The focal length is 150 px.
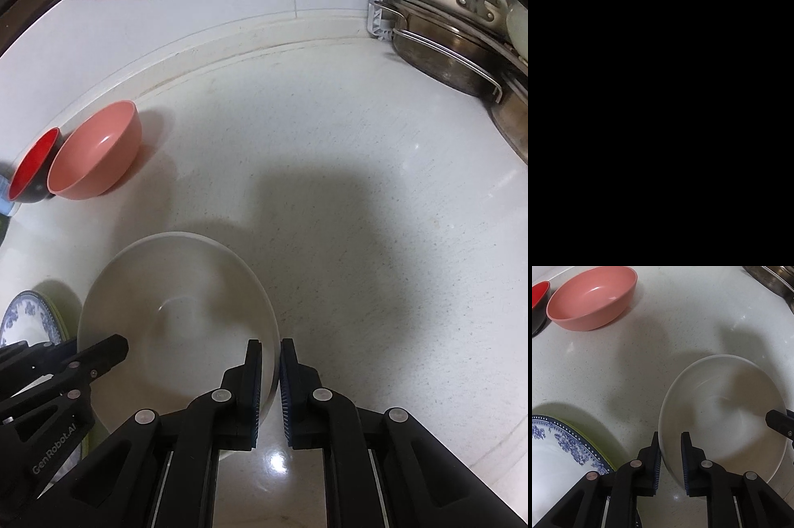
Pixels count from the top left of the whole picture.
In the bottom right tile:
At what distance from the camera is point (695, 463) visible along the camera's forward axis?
76 millimetres

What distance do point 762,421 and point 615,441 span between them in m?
0.16

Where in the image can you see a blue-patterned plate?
(543, 463)

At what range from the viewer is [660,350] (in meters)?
0.17

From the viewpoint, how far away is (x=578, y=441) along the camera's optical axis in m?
0.11

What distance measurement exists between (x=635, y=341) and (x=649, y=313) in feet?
0.17

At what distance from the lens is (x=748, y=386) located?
0.427ft

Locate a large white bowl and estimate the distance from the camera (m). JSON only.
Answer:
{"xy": [721, 404], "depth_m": 0.147}

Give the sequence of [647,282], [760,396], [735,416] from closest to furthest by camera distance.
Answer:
[760,396] < [735,416] < [647,282]

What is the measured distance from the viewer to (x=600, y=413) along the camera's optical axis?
147 mm

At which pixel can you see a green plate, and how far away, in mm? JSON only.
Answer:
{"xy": [595, 445], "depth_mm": 118}

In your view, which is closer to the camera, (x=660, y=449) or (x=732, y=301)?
(x=660, y=449)

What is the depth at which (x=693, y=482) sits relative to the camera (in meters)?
0.07

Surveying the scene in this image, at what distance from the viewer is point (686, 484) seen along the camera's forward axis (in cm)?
6.7

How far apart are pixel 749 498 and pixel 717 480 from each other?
19 millimetres

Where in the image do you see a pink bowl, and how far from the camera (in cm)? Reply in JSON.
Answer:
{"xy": [593, 297], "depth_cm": 16.8}

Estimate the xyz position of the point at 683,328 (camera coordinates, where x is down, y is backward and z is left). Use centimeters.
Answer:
(-9.2, -18.0, -2.7)

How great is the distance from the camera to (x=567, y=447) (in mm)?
113

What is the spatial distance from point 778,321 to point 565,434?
16.35 inches

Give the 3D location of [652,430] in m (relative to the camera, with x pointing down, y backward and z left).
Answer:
(0.034, -0.148, 0.011)
